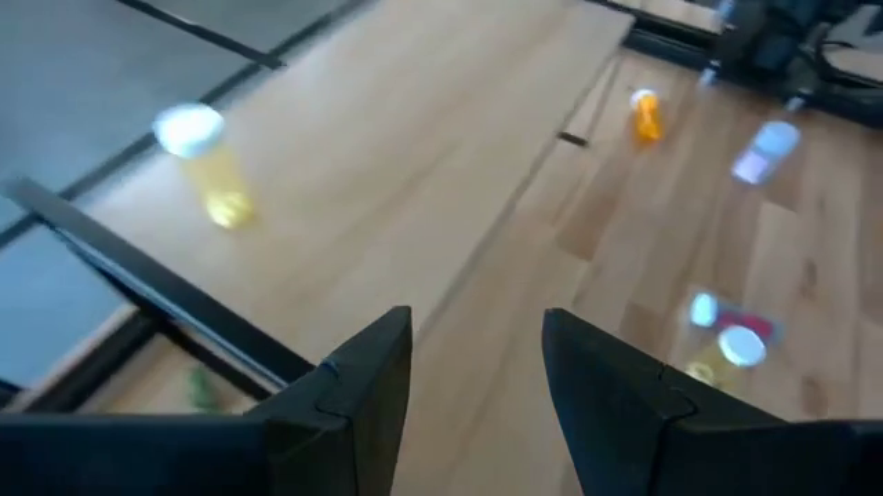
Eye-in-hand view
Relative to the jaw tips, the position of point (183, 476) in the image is lower.
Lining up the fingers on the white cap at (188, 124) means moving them 5 in left and 2 in up.
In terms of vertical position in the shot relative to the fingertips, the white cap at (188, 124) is further up.
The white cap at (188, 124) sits 8 in from the camera.
